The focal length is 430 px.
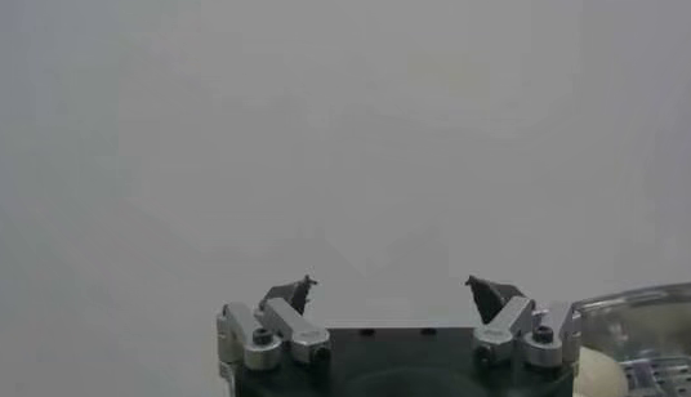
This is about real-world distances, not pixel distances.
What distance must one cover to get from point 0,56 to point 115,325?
1.410 feet

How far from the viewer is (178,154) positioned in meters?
0.652

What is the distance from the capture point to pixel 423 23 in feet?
2.233

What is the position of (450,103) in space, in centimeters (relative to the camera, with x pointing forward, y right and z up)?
(67.7, 17.1, 15.4)

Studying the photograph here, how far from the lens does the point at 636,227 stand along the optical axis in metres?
0.684

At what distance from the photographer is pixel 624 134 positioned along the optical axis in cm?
69.7

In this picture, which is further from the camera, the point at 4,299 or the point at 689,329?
the point at 4,299

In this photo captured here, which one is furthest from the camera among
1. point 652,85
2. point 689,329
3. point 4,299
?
point 652,85

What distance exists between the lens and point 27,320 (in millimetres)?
632

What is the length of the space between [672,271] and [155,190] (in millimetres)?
844

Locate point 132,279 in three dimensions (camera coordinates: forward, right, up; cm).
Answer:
(64.2, -31.3, -11.8)

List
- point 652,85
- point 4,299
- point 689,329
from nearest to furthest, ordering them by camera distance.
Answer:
point 689,329 → point 4,299 → point 652,85

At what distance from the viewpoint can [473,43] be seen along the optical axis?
0.684 metres

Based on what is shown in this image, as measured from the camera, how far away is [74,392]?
629mm

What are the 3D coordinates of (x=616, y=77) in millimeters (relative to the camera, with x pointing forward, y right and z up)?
(701, 471, 209)

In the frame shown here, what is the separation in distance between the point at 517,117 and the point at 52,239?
739mm

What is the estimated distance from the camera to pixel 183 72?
2.151 feet

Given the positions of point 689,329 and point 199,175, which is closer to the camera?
point 689,329

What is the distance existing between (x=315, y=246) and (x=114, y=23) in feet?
1.496

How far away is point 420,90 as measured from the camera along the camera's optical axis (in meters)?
0.675

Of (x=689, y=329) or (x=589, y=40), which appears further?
(x=589, y=40)

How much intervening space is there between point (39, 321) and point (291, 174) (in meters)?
0.417

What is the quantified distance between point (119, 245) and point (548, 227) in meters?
0.666
